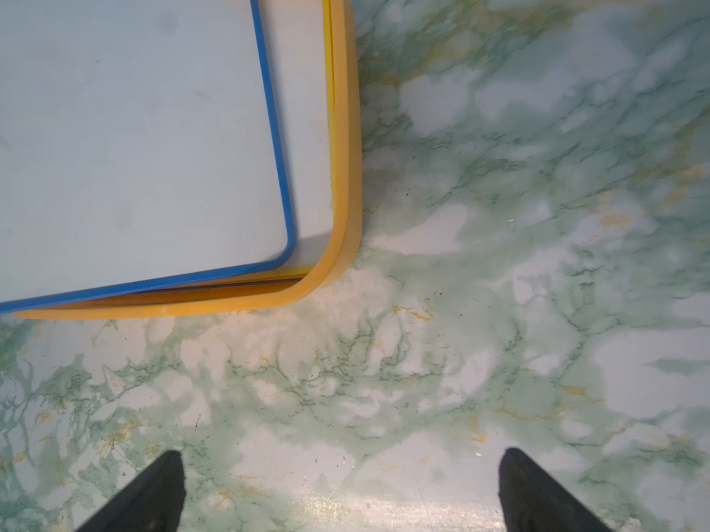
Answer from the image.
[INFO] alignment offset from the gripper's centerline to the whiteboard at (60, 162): Left by 153 millimetres and up by 60 millimetres.
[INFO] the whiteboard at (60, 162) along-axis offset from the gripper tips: 131 millimetres.
